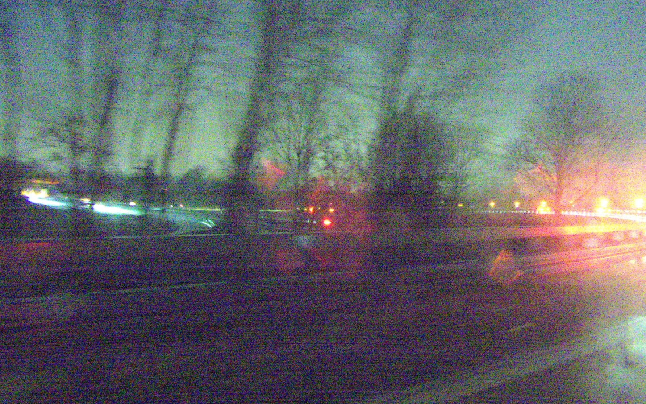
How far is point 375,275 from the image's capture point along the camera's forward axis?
1300 centimetres

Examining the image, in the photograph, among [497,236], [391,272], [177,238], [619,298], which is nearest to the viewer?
[177,238]

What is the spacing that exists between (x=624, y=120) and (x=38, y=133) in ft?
126

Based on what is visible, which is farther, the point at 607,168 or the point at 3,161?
the point at 607,168

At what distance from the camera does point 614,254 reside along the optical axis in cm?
847

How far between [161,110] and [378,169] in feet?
27.7

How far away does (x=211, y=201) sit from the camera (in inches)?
1169

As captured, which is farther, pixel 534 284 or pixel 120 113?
pixel 120 113

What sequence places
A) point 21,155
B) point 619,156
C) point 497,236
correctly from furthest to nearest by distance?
point 619,156 → point 21,155 → point 497,236

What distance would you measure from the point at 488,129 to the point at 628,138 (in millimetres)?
19712

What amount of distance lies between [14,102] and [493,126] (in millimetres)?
18415

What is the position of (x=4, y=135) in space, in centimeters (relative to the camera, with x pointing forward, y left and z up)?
(1392, 1250, 251)

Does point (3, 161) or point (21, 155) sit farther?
point (21, 155)

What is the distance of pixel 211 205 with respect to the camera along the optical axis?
2934 cm

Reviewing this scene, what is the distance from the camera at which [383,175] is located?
13.2 metres

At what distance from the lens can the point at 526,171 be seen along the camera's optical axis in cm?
2694

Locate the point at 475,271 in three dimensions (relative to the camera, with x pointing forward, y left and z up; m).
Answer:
(5.01, -2.13, -0.94)

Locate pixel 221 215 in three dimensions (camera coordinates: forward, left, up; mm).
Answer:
(11469, 3260, -412)

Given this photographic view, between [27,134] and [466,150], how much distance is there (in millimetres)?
23742

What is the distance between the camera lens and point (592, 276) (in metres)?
7.50

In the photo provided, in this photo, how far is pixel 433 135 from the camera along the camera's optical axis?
51.9 feet

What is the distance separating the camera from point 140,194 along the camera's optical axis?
44.0 ft

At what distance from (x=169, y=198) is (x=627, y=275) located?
33.9 ft
